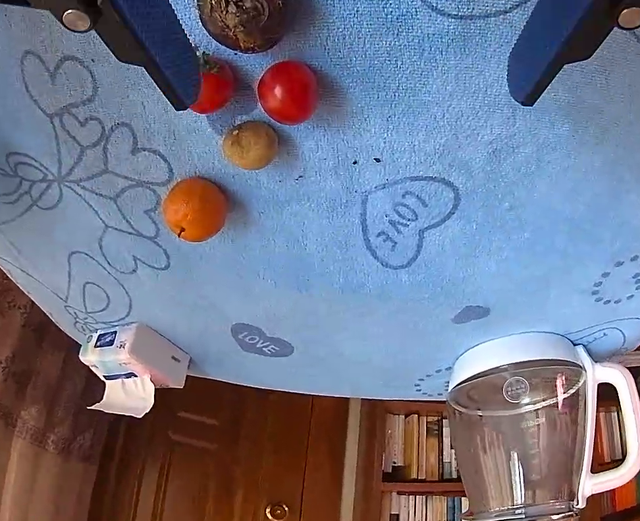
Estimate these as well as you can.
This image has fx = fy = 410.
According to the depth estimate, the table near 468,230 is 0.243 metres from the camera.
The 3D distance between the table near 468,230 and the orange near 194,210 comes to 0.167 metres.
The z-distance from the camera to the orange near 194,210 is 0.227 metres.
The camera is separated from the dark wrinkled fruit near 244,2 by 0.130 metres.
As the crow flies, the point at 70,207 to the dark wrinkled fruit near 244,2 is 0.236 metres.
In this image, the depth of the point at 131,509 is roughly 1.073 metres.
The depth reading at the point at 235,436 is 1.280 metres.
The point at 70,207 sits 0.281 metres from the camera.
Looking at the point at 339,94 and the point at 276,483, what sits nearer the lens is the point at 339,94.
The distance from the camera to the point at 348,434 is 1.333 metres.
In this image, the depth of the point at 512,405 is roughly 0.324 metres.
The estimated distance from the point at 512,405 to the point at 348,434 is 1.119 metres.
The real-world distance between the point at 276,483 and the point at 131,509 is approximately 0.520 metres.
